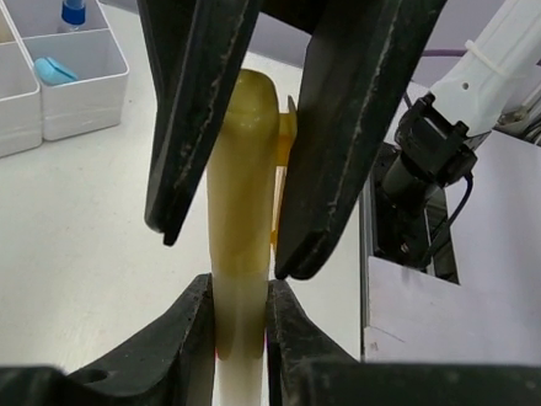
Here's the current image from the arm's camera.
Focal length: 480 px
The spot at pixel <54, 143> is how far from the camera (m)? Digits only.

0.51

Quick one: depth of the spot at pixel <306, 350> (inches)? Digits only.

3

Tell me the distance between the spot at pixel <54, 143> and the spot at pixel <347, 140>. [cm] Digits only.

50

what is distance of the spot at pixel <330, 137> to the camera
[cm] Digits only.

7

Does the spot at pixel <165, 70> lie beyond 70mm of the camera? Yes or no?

Yes.

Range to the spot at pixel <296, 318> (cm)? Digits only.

11

